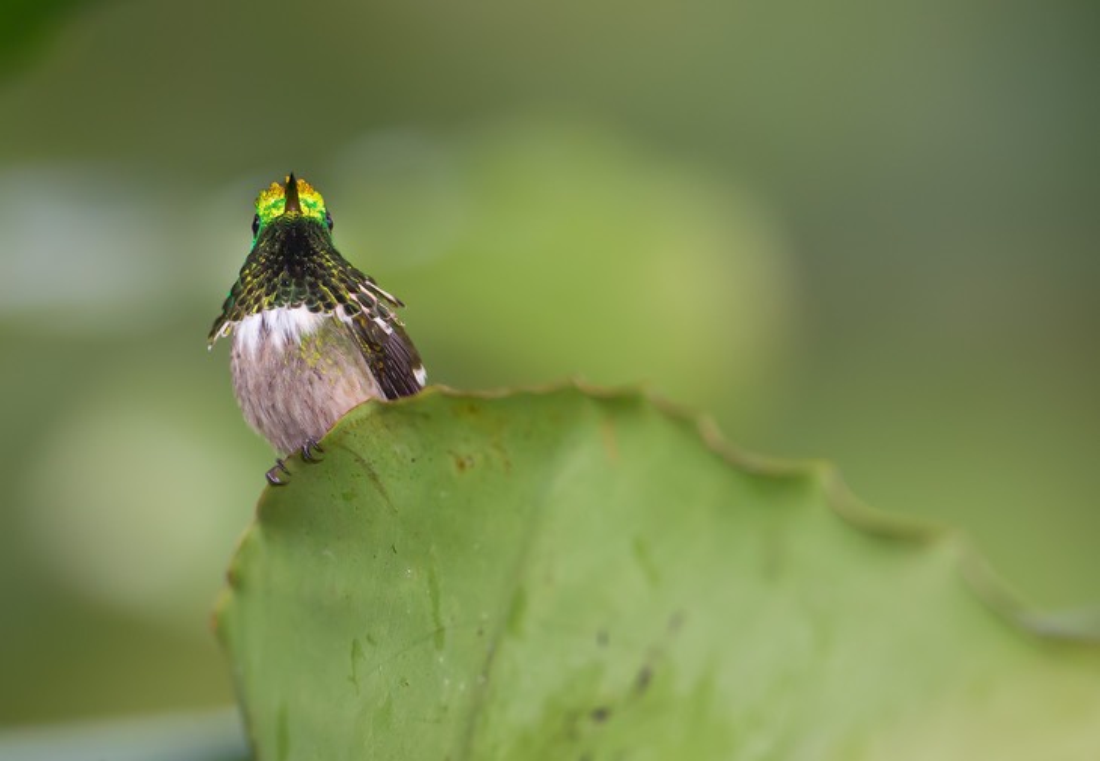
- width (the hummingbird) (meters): 0.031
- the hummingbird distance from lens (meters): 0.346
